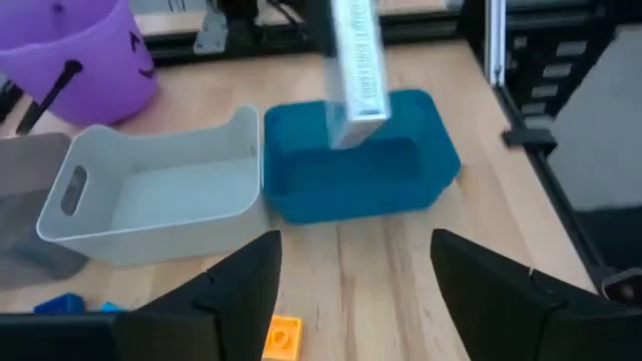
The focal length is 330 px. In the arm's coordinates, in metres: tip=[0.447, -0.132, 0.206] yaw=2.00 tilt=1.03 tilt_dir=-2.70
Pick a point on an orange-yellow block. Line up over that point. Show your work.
Orange-yellow block: at (284, 332)
Going straight down, the gripper lands: below the image
Error right in the image ≈ -0.049 m
Error up in the image ≈ 0.020 m
Image right, in the arm's axes = (cos(yaw), sin(yaw)) = (cos(2.00), sin(2.00)) = (-0.416, 0.909)
Image up, in the arm's axes = (-sin(yaw), cos(yaw)) = (-0.909, -0.416)
Move = error right × image right + error up × image up = -0.049 × (-0.416, 0.909) + 0.020 × (-0.909, -0.416) = (0.002, -0.053) m
Goal = tip + move = (0.447, -0.132) + (0.002, -0.053) = (0.449, -0.185) m
Distance to move = √(0.002² + (-0.053)²) = 0.053 m
Already lined up (within 0.02 m)? 0.053 ≥ 0.02, so no
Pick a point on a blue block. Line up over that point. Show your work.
Blue block: at (67, 304)
Going straight down, the gripper lands: below the image
Error right in the image ≈ -0.252 m
Error up in the image ≈ 0.046 m
Image right, in the arm's axes = (cos(yaw), sin(yaw)) = (cos(2.00), sin(2.00)) = (-0.416, 0.909)
Image up, in the arm's axes = (-sin(yaw), cos(yaw)) = (-0.909, -0.416)
Move = error right × image right + error up × image up = -0.252 × (-0.416, 0.909) + 0.046 × (-0.909, -0.416) = (0.063, -0.248) m
Goal = tip + move = (0.447, -0.132) + (0.063, -0.248) = (0.510, -0.380) m
Distance to move = √(0.063² + (-0.248)²) = 0.256 m
Already lined up (within 0.02 m)? 0.256 ≥ 0.02, so no
